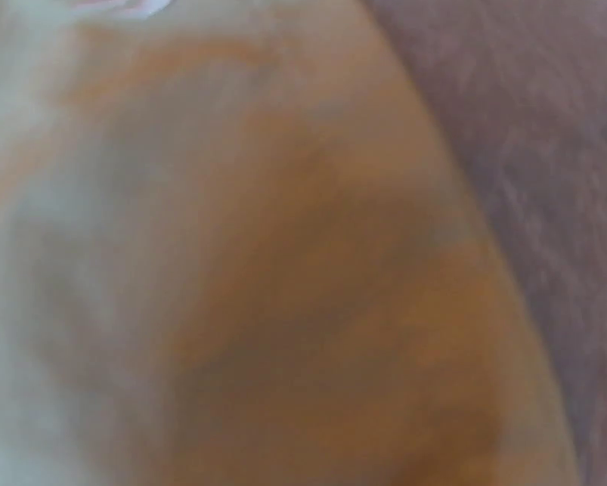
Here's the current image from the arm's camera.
Q1. How far is the shorts @ 76,252 from me, looking through this camera (centimetres)? Answer in JSON.
A1. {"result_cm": 10.0}

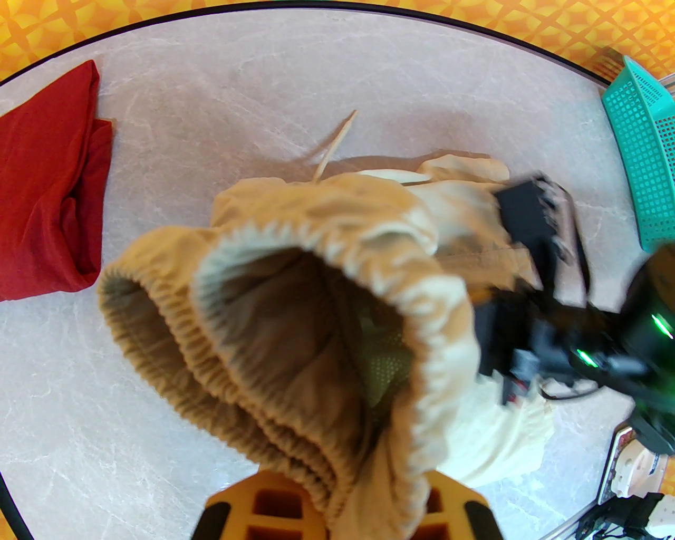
Q2. How far is the waistband @ 437,327 from me, looking through this camera (centimetres)? Answer in JSON.
A2. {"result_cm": 4.9}

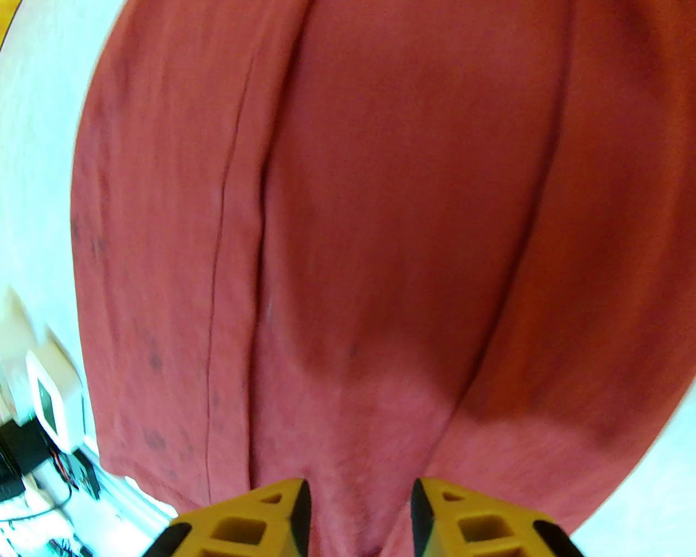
Q3. How far is the red cloth @ 381,214 from me, looking through this camera (centimetres)? Answer in JSON.
A3. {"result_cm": 11.2}

